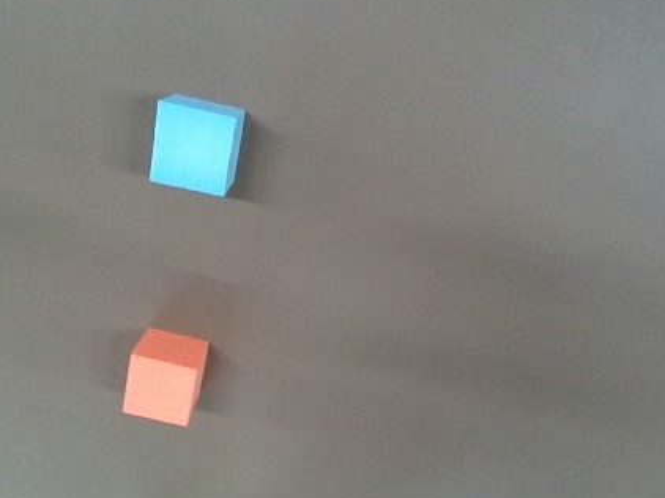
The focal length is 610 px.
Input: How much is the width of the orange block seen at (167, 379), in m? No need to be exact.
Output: 0.07
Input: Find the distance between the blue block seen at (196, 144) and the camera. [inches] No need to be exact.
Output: 18
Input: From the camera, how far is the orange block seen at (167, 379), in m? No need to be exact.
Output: 0.55
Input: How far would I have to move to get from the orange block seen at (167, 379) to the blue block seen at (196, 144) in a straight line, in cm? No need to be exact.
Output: 21
